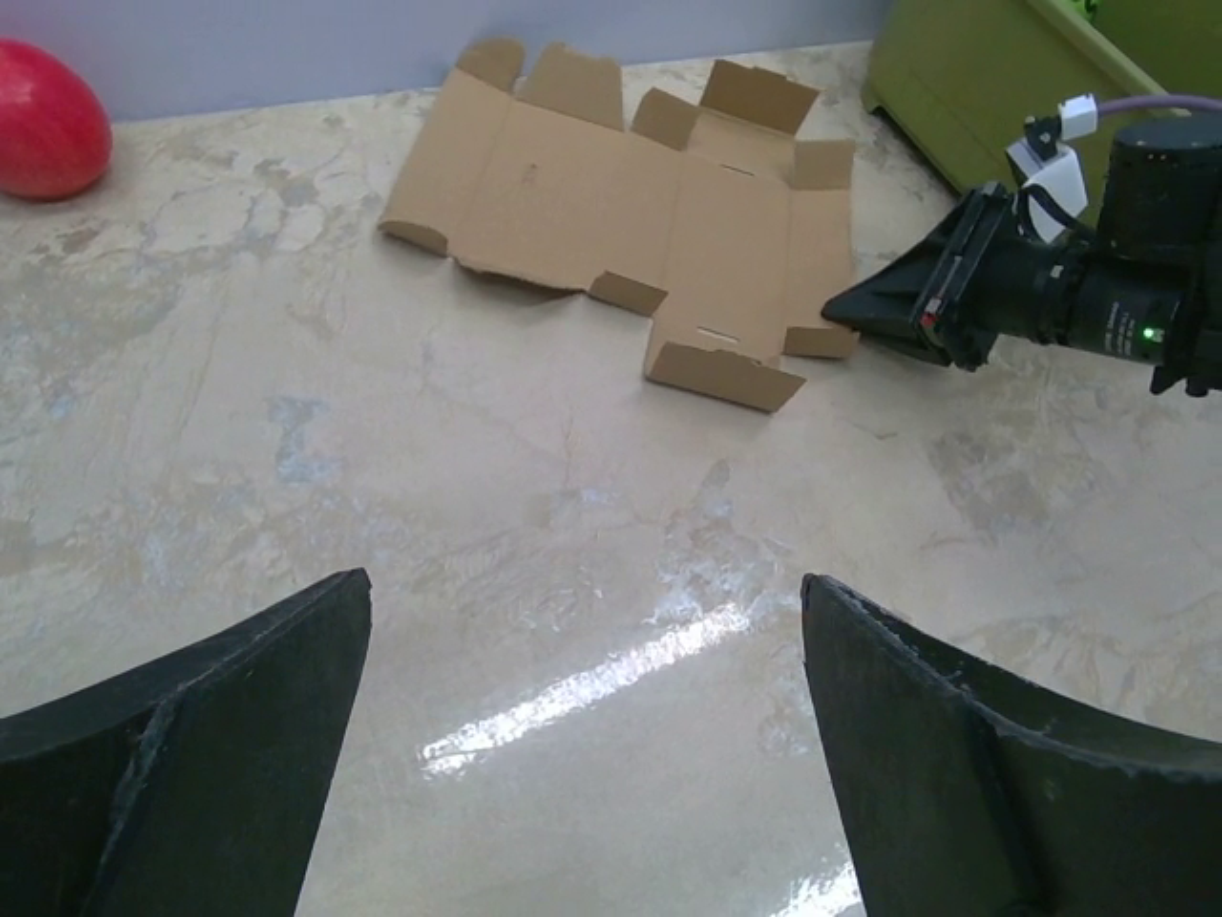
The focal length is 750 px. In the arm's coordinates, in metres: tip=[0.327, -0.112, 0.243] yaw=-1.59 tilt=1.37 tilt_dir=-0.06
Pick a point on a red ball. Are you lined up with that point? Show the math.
Red ball: at (52, 119)
Going straight down, the gripper lands at: (495, 765)
Gap right in the picture: about -0.268 m
Gap up in the picture: about 0.307 m
Picture right, in the arm's axes = (cos(yaw), sin(yaw)) = (cos(-1.59), sin(-1.59)) = (-0.019, -1.000)
Picture up, in the arm's axes = (-sin(yaw), cos(yaw)) = (1.000, -0.019)
Move = gap right * picture right + gap up * picture up = -0.268 * (-0.019, -1.000) + 0.307 * (1.000, -0.019) = (0.312, 0.262) m
Target = tip + move = (0.327, -0.112) + (0.312, 0.262) = (0.639, 0.150) m
Length of the move = sqrt(0.312^2 + 0.262^2) = 0.407 m
Lined up (within 0.02 m)? 0.407 >= 0.02, so no
